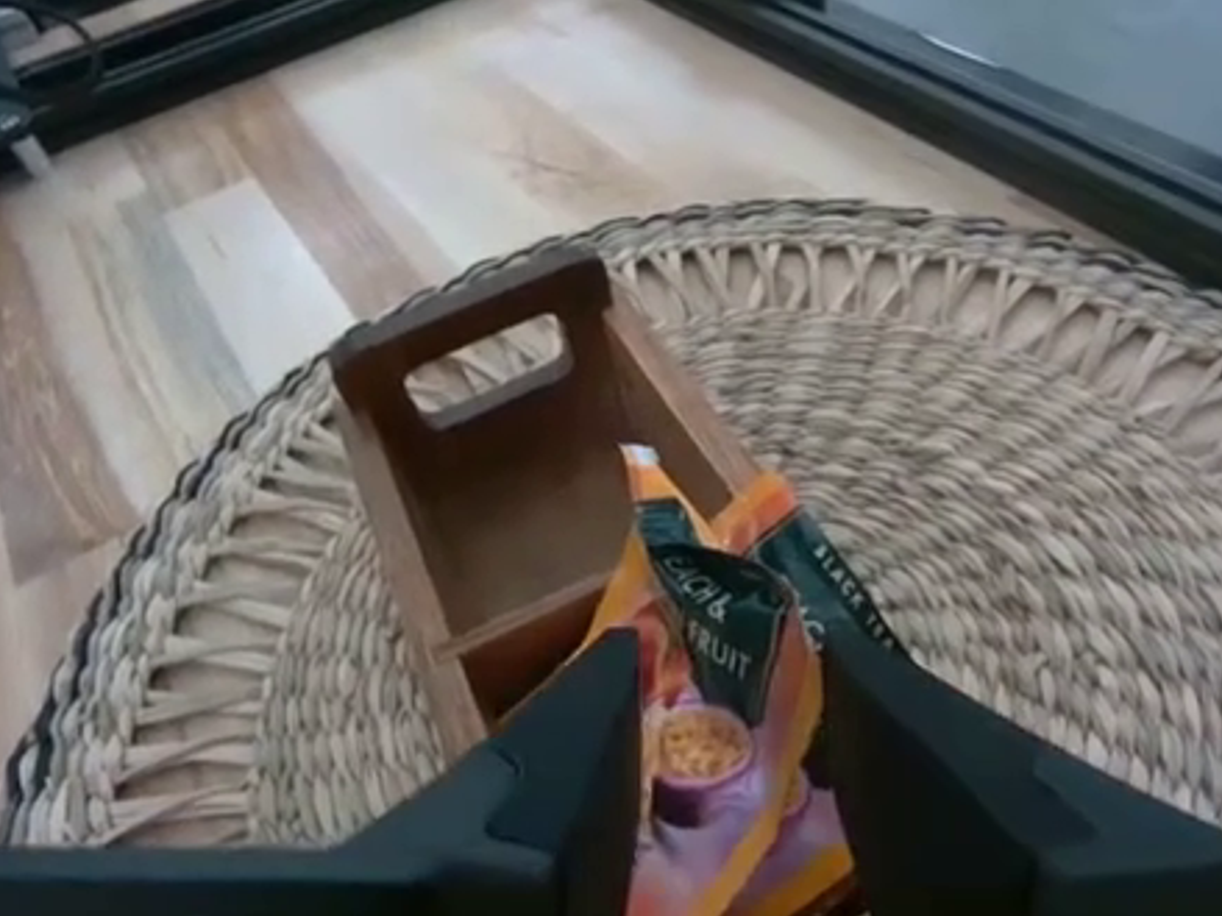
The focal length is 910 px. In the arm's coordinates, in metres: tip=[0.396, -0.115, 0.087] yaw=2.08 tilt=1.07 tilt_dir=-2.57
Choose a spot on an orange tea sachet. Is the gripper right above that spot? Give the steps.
Orange tea sachet: pixel (708, 666)
Where the gripper would land: (737, 719)
Gap right in the picture ~ -0.004 m
Gap up in the picture ~ 0.008 m
Picture right, in the arm's axes = (cos(yaw), sin(yaw)) = (cos(2.08), sin(2.08)) = (-0.487, 0.873)
Picture up, in the arm's axes = (-sin(yaw), cos(yaw)) = (-0.873, -0.487)
Move = gap right * picture right + gap up * picture up = -0.004 * (-0.487, 0.873) + 0.008 * (-0.873, -0.487) = (-0.005, -0.007) m
Goal = tip + move = (0.396, -0.115) + (-0.005, -0.007) = (0.391, -0.122) m
Distance to move = sqrt((-0.005)**2 + (-0.007)**2) = 0.009 m
Lined up (within 0.02 m)? 0.009 < 0.02, so yes
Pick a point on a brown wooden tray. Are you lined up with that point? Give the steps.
Brown wooden tray: pixel (482, 485)
Where the gripper would land: (737, 719)
Gap right in the picture ~ -0.065 m
Gap up in the picture ~ 0.107 m
Picture right, in the arm's axes = (cos(yaw), sin(yaw)) = (cos(2.08), sin(2.08)) = (-0.487, 0.873)
Picture up, in the arm's axes = (-sin(yaw), cos(yaw)) = (-0.873, -0.487)
Move = gap right * picture right + gap up * picture up = -0.065 * (-0.487, 0.873) + 0.107 * (-0.873, -0.487) = (-0.062, -0.109) m
Goal = tip + move = (0.396, -0.115) + (-0.062, -0.109) = (0.334, -0.224) m
Distance to move = sqrt((-0.062)**2 + (-0.109)**2) = 0.125 m
Lined up (within 0.02 m)? 0.125 >= 0.02, so no
